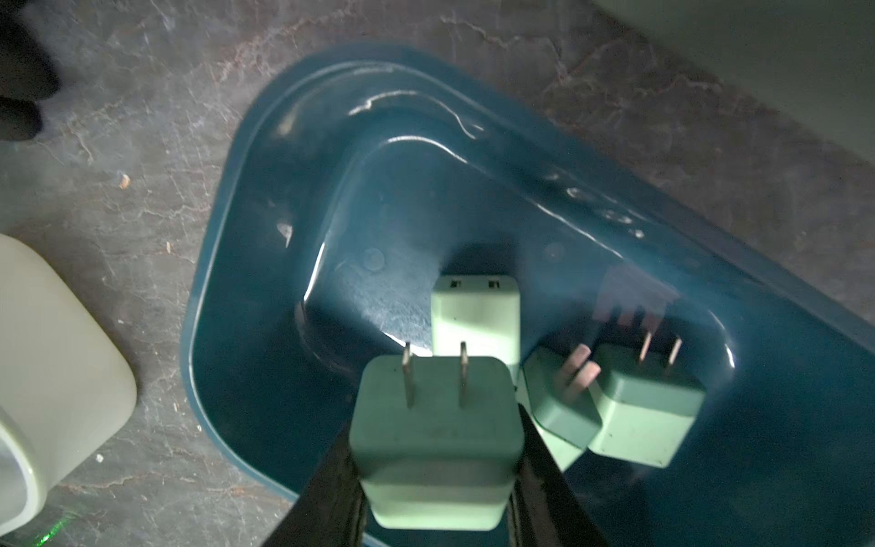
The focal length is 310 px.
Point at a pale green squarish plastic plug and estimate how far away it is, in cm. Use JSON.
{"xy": [433, 407], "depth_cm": 7.9}
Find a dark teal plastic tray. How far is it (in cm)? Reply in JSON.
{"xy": [213, 332], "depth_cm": 13.4}
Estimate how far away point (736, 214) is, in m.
0.14
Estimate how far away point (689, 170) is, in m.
0.14
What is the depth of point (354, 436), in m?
0.07
